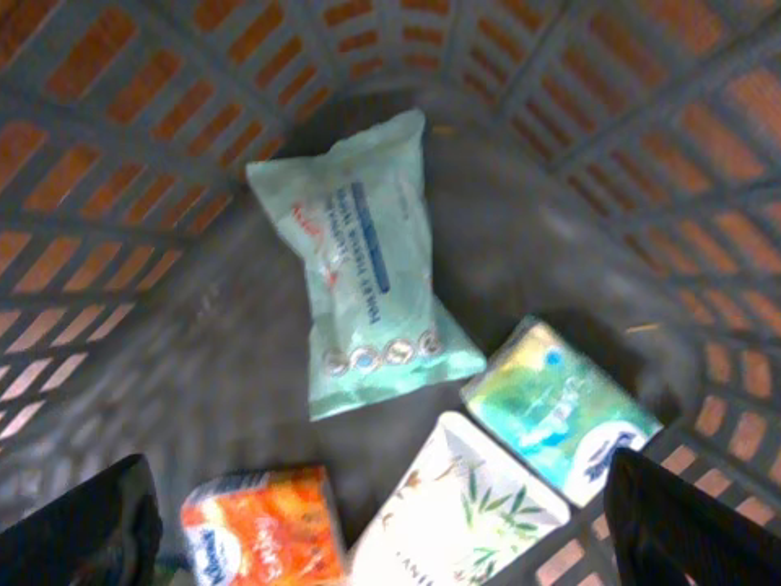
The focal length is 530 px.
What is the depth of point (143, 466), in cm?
9.4
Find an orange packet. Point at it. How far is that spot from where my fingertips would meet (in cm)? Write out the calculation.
Where the fingertips would meet: at (380, 481), depth ≈ 9.5 cm
Orange packet: at (257, 515), depth ≈ 25.8 cm
Ahead = object depth − fingertip depth = 25.8 − 9.5 = 16.3 cm
Right of the fingertips ≈ -6.2 cm
Down from the fingertips ≈ 7.5 cm
Total distance = √(ahead² + right² + down²) = √(16.3² + (-6.2)² + 7.5²) = 19.0 cm
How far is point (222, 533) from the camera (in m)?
0.262
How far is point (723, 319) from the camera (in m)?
0.214
